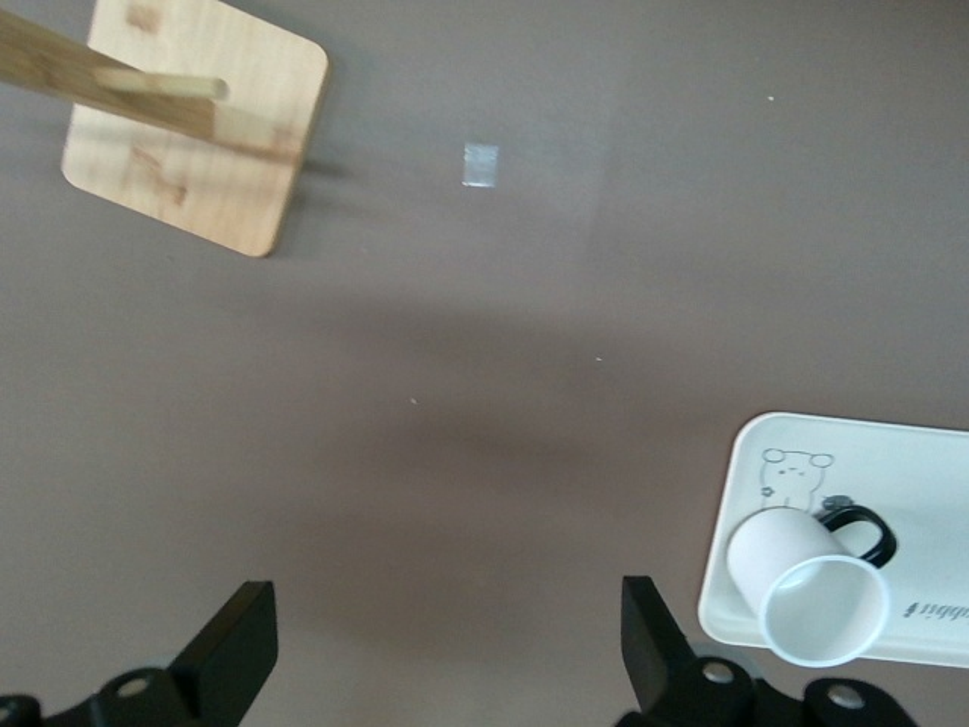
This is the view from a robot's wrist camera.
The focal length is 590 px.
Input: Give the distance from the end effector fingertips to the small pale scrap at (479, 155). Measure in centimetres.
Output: 34.4
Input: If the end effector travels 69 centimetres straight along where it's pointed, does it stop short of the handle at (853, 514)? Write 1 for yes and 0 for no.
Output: 0
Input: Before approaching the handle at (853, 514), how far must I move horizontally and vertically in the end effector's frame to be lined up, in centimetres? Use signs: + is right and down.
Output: [30.6, 8.2]
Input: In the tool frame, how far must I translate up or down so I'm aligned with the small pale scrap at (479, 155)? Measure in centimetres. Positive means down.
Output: -19.6
